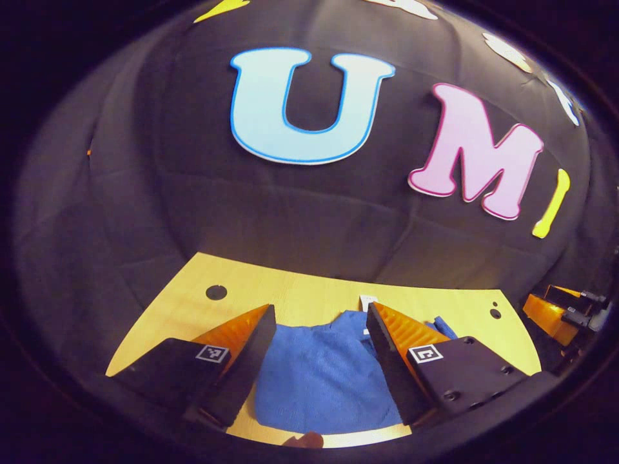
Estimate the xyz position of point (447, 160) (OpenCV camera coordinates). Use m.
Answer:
(0.276, -0.168, 0.324)

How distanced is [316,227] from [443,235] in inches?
12.14

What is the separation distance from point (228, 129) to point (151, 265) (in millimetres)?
607

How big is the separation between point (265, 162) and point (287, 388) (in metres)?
0.461

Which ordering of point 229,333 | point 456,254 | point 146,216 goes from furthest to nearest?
point 146,216
point 456,254
point 229,333

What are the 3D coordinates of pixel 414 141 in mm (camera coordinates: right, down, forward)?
(198, -199, 323)

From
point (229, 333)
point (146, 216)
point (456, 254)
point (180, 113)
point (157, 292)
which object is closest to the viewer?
point (229, 333)

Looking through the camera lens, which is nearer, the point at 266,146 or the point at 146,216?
the point at 266,146

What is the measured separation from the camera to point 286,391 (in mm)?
223

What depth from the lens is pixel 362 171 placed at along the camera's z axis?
375 millimetres

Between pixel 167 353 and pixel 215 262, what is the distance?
54.3cm

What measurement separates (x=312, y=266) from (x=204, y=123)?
48.2 cm

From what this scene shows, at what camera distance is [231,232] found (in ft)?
1.680

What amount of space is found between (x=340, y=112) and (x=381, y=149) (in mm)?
110

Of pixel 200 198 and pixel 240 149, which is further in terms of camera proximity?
pixel 200 198

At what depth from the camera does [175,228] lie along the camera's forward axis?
0.541 m

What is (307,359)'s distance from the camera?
30.4 cm

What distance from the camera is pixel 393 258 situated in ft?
1.601

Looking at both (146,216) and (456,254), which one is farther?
(146,216)

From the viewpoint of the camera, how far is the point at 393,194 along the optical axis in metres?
0.391

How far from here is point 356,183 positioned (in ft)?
1.281

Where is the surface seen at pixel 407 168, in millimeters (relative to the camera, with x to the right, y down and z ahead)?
(190, -143, 355)

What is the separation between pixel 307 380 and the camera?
25.1cm
